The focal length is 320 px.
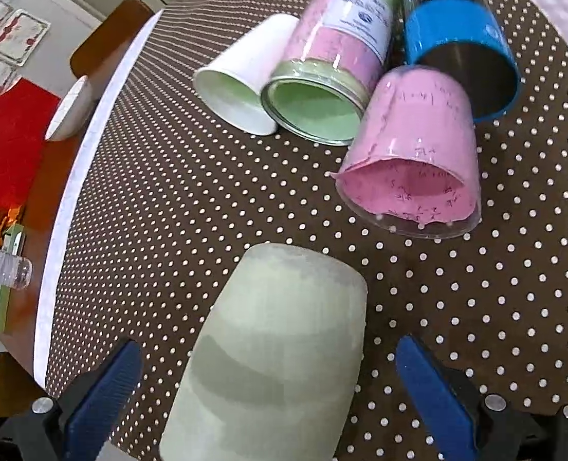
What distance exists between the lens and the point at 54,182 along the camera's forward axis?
0.547 m

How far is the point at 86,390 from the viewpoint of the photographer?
0.068 meters

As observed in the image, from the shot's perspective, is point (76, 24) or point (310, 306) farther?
point (76, 24)

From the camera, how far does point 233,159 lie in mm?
255

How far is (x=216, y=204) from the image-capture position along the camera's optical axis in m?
0.245

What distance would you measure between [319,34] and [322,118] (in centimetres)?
5.9

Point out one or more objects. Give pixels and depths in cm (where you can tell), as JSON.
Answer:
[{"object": "white cup", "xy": [242, 81]}, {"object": "pink-and-green jar", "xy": [334, 66], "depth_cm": 15.3}, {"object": "brown dotted tablecloth", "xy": [499, 292], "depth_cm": 12.8}, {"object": "pink cup", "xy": [417, 158], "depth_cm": 10.5}, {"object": "blue-and-black cup", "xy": [458, 40], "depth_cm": 11.4}, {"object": "pale green cup", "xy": [268, 384], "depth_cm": 9.8}]

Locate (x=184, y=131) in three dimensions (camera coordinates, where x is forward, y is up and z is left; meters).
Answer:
(0.309, 0.105, 0.102)

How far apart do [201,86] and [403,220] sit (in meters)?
0.178

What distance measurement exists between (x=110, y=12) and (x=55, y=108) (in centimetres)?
156.6

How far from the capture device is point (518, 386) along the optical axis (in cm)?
10.6

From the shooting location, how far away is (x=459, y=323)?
13.4 cm

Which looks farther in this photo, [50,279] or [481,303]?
[50,279]

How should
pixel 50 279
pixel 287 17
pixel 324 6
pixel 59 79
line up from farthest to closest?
pixel 59 79 > pixel 50 279 > pixel 287 17 > pixel 324 6

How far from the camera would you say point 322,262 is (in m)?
0.121

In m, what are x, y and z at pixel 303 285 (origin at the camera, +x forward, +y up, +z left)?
(0.113, -0.020, -0.007)

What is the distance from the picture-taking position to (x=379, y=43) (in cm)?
16.5
